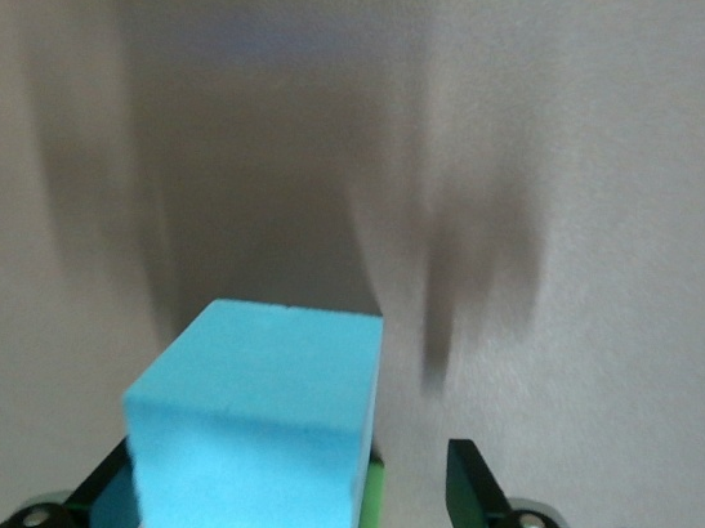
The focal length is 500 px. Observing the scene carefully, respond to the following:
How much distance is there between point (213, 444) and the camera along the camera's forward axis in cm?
11.2

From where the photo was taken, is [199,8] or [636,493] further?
[636,493]

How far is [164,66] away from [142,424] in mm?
98

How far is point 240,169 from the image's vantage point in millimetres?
148

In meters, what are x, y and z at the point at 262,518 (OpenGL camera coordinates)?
(-0.022, -0.061, -0.117)

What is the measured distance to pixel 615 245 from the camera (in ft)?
0.465

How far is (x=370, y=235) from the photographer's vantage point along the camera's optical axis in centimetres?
15.0

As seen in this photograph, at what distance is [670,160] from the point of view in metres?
0.132

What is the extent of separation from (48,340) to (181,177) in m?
0.088

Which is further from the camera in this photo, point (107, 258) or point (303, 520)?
point (107, 258)

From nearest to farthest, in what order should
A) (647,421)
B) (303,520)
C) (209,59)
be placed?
(303,520), (209,59), (647,421)

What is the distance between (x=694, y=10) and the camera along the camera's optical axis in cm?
12.1

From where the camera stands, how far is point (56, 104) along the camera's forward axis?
0.149m

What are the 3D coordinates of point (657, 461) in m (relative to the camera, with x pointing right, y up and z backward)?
(0.099, -0.064, -0.163)

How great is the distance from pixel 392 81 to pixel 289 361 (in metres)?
0.079

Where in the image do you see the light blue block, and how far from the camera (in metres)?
(254, 438), 0.109 metres

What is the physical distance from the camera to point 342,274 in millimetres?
156

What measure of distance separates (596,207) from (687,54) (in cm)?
4.1
